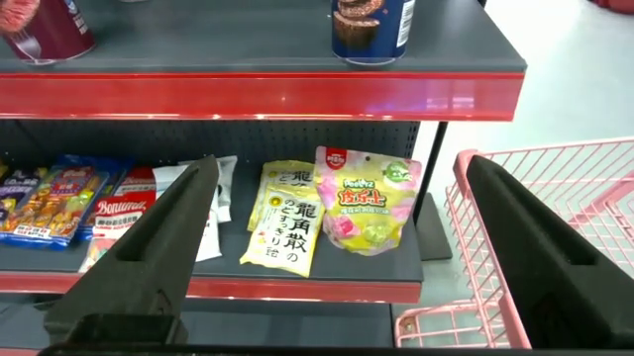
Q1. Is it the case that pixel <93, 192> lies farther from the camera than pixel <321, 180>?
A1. Yes.

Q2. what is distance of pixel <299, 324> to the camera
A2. 922 millimeters.

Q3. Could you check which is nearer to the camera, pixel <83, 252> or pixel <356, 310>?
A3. Pixel <83, 252>.

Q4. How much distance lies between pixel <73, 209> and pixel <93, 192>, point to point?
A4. 50 millimeters.

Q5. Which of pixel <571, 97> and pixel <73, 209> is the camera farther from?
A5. Pixel <571, 97>.

